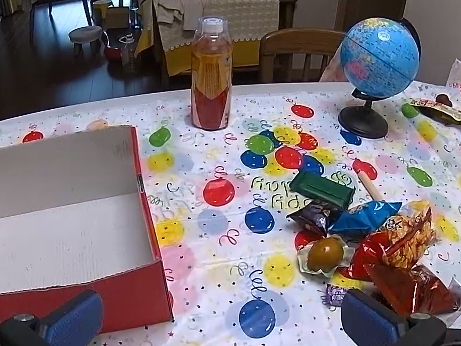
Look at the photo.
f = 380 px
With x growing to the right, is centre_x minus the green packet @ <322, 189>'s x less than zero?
yes
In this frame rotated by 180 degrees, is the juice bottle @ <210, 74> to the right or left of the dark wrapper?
right
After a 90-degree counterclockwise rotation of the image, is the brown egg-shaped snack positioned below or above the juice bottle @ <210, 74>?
above
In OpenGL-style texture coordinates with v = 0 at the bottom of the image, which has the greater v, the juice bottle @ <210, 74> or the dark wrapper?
the juice bottle
